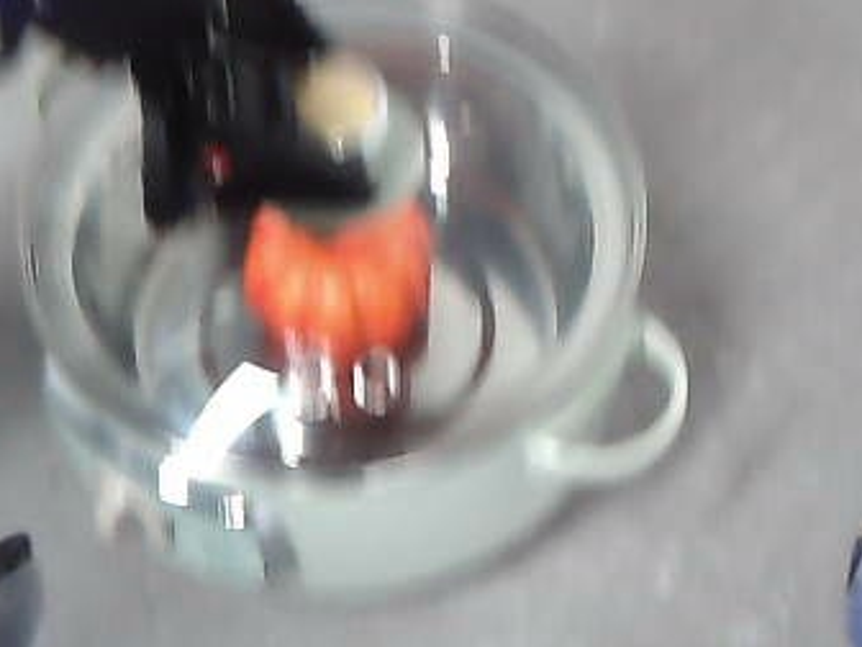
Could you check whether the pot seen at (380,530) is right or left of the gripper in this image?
Left.
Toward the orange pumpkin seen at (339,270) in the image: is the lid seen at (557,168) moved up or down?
Down.
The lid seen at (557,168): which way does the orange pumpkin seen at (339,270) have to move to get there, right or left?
Right.
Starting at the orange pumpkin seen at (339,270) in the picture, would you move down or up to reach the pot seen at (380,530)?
Down.
